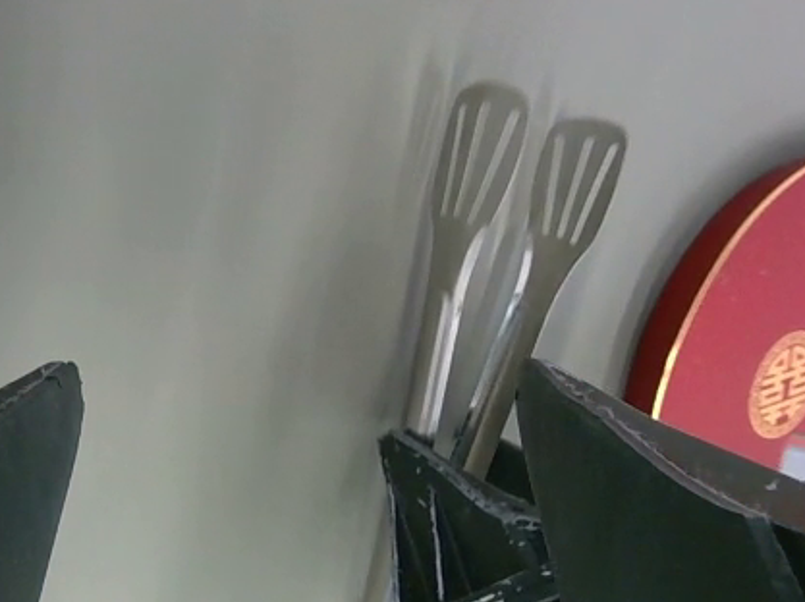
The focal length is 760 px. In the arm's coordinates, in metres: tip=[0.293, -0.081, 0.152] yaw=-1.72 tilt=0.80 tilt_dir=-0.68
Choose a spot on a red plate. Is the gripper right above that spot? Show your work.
Red plate: pixel (769, 340)
Where the gripper would land: (122, 267)
Offset right in the image ≈ 0.382 m
Offset up in the image ≈ -0.079 m
Image right, in the arm's axes = (cos(yaw), sin(yaw)) = (cos(-1.72), sin(-1.72)) = (-0.149, -0.989)
Image up, in the arm's axes = (-sin(yaw), cos(yaw)) = (0.989, -0.149)
Move = offset right × image right + offset up × image up = 0.382 × (-0.149, -0.989) + (-0.079) × (0.989, -0.149) = (-0.135, -0.366) m
New position = tip + move = (0.293, -0.081) + (-0.135, -0.366) = (0.158, -0.447) m
Length of the move = √((-0.135)² + (-0.366)²) = 0.390 m
Lined up (within 0.02 m)? 0.390 ≥ 0.02, so no
